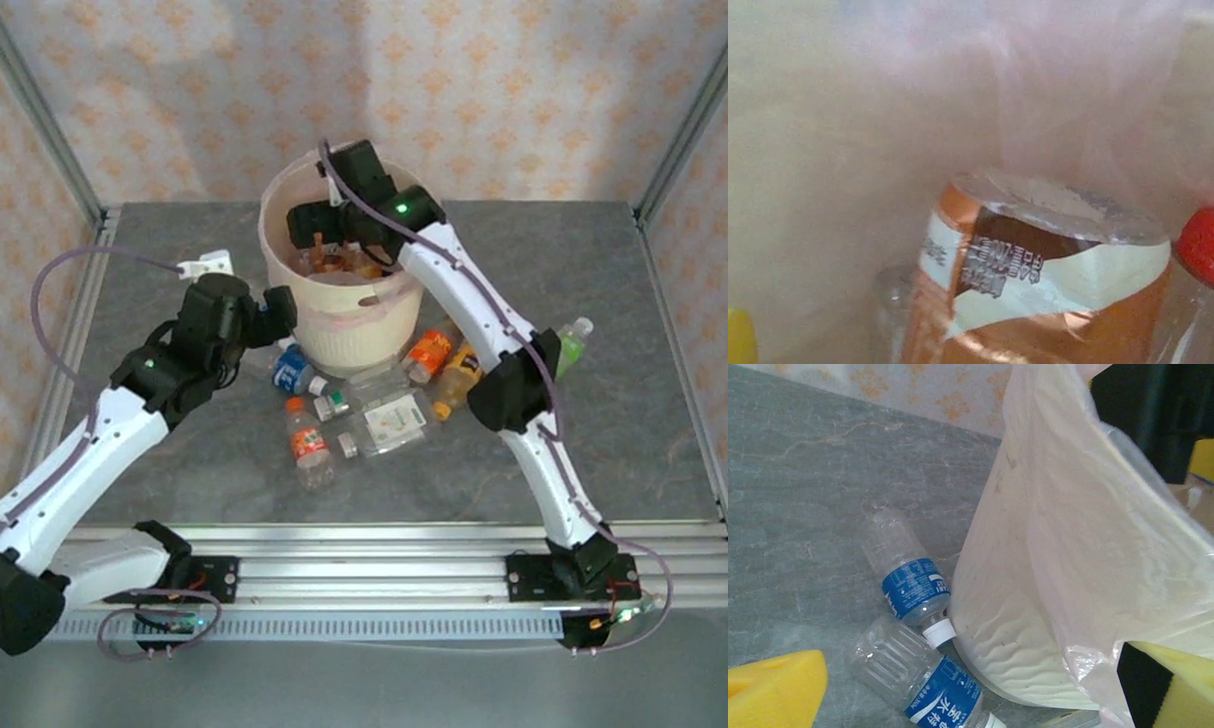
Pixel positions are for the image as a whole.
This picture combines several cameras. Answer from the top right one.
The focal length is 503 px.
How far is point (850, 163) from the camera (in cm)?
12.2
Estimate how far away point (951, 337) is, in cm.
10.7
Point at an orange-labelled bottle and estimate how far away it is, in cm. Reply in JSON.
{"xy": [1036, 341], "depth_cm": 10.1}
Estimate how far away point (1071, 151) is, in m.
0.147
